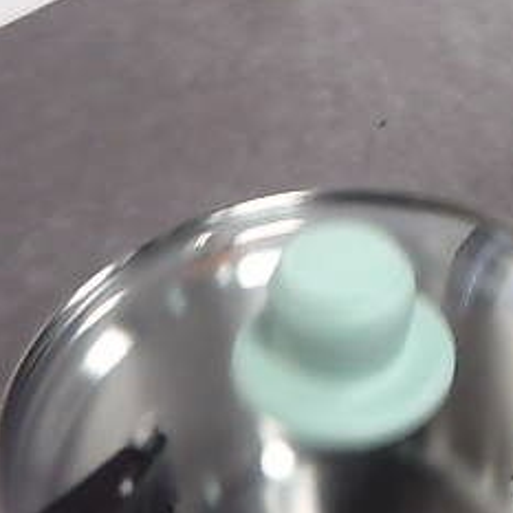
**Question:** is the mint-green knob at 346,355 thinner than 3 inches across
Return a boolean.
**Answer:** true

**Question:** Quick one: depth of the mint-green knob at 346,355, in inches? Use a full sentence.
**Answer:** The range from the camera to the mint-green knob at 346,355 is 8.2 inches.

